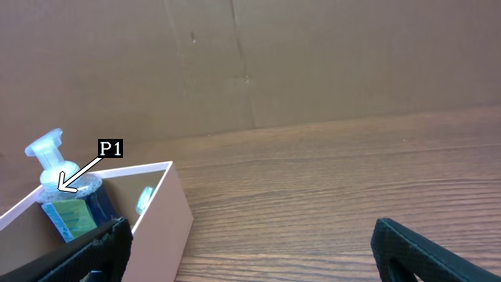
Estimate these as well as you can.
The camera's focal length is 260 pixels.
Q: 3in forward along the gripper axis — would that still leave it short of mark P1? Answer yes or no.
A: yes
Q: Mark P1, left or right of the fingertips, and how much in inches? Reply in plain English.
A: My estimate is 9.1in left.
